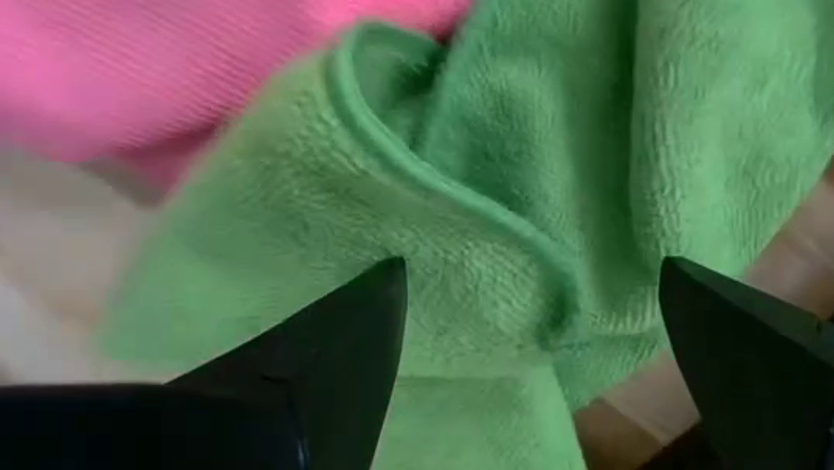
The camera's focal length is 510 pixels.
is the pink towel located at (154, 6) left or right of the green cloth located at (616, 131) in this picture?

Left.

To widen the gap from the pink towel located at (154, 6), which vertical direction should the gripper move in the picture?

Down.

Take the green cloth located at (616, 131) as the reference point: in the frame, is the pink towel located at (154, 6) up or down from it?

Up.

